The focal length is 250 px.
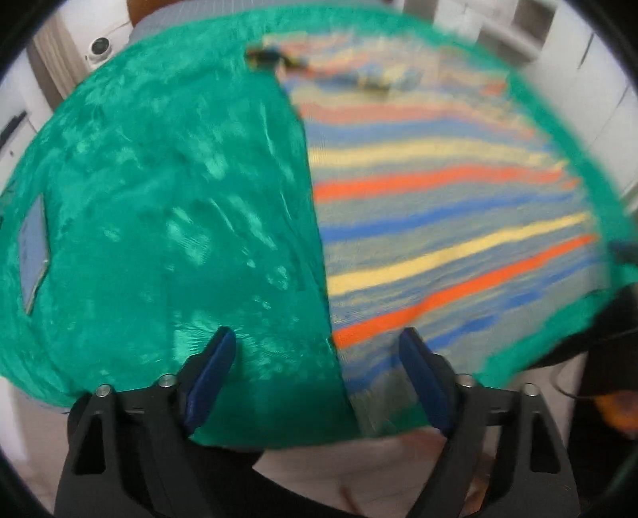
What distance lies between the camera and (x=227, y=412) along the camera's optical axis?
0.361ft

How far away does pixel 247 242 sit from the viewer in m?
0.133

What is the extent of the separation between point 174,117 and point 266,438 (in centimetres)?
27.3

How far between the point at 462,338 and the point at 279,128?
7.50 inches

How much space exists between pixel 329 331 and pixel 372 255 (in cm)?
4.6

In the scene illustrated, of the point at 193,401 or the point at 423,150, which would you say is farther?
the point at 423,150

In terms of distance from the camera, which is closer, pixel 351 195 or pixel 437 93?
pixel 351 195

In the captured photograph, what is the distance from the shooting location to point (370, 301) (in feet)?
0.410

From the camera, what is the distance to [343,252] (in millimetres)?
131

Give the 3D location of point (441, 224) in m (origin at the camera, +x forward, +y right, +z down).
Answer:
(0.139, 0.079, -0.025)

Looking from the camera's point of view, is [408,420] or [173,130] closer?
[408,420]

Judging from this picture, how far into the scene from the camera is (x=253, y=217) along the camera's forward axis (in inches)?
5.43

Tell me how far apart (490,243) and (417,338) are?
3.71 inches

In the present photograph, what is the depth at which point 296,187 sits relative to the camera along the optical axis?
14.6 centimetres

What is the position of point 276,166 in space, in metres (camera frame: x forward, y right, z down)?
(0.152, -0.026, -0.064)

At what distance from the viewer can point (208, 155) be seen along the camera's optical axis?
0.157 metres

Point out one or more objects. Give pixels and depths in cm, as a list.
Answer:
- dark collar tag [262,55]: 19.0 cm
- green plush cloth [178,208]: 14.0 cm
- striped garment [439,208]: 14.4 cm

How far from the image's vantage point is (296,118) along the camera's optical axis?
0.171 meters
